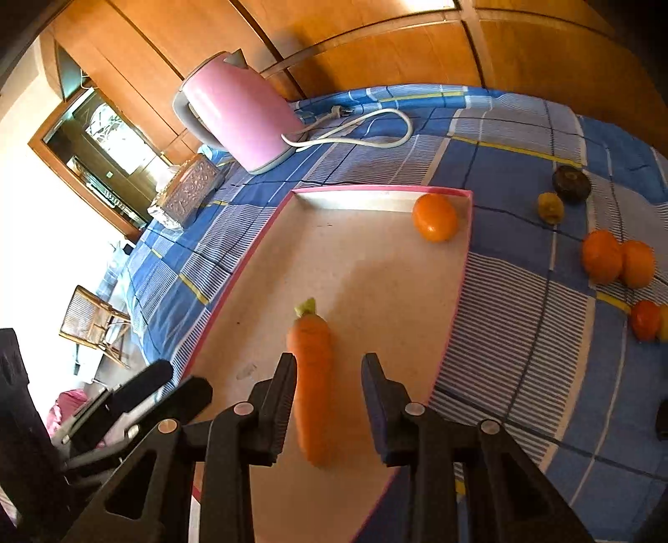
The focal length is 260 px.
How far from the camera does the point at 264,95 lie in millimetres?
327

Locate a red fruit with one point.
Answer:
(645, 319)

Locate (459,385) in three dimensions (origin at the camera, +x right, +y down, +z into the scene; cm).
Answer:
(8.0, 5.7, 13.5)

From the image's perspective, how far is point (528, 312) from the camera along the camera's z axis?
5.27 inches

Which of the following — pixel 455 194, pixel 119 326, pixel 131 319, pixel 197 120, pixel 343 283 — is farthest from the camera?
pixel 119 326

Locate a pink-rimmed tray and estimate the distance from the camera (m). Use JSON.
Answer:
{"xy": [234, 288], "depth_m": 0.233}

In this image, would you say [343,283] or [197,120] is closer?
[343,283]

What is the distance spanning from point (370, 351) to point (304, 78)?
543mm

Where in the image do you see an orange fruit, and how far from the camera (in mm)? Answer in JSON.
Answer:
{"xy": [435, 217], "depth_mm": 174}

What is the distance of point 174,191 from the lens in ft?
1.478

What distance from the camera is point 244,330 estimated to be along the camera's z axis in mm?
231

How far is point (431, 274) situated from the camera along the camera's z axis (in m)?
0.178

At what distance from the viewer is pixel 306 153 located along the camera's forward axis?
1.257 ft

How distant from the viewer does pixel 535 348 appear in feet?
0.397

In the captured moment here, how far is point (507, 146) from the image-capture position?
0.204 metres

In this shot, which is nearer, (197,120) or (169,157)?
(197,120)

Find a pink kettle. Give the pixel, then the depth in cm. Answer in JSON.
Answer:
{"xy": [238, 121], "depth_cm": 33.9}

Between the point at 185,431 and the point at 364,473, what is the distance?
115 mm

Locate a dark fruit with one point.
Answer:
[571, 181]

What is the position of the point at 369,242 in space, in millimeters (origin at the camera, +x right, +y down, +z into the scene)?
(36, -42, 219)

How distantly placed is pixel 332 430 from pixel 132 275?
29.07 inches

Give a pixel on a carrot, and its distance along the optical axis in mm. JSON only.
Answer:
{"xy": [313, 376], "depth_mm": 159}

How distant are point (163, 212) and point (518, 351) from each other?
1.996ft
